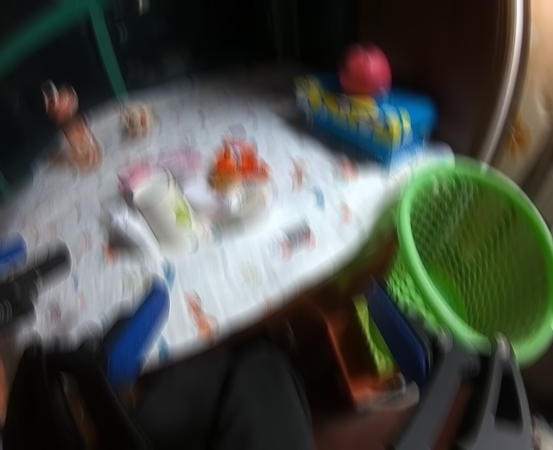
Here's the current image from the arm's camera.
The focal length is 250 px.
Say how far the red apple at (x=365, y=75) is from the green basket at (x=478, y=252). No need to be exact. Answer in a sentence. In the real scene, the red apple at (x=365, y=75) and the green basket at (x=478, y=252) are separated by 14 inches, point to point.
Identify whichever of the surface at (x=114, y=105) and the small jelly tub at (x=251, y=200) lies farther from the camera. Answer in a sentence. Comparing the small jelly tub at (x=251, y=200) and the surface at (x=114, y=105), the more distant object is the surface at (x=114, y=105).
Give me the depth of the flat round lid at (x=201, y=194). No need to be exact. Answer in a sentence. The flat round lid at (x=201, y=194) has a depth from the camera of 13 inches.
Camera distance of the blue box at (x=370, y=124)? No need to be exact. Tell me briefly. The depth of the blue box at (x=370, y=124) is 12 inches.
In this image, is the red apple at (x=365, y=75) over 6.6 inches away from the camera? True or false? True.
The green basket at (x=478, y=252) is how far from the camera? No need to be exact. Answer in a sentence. Measured from the camera, the green basket at (x=478, y=252) is 13 inches away.
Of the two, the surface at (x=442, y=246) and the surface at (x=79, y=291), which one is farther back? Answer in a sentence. Of the surface at (x=442, y=246) and the surface at (x=79, y=291), the one with the larger depth is the surface at (x=442, y=246).
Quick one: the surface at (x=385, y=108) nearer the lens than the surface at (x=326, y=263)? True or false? False.
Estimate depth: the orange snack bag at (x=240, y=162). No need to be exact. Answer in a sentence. Relative to the camera, the orange snack bag at (x=240, y=162) sits at a depth of 14 inches.
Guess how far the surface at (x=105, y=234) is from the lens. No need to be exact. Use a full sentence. The distance from the camera to the surface at (x=105, y=234) comes out to 13 inches.
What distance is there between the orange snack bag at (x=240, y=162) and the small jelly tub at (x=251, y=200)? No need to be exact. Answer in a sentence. Measured in 3D, the distance from the orange snack bag at (x=240, y=162) to the small jelly tub at (x=251, y=200) is 3 inches.
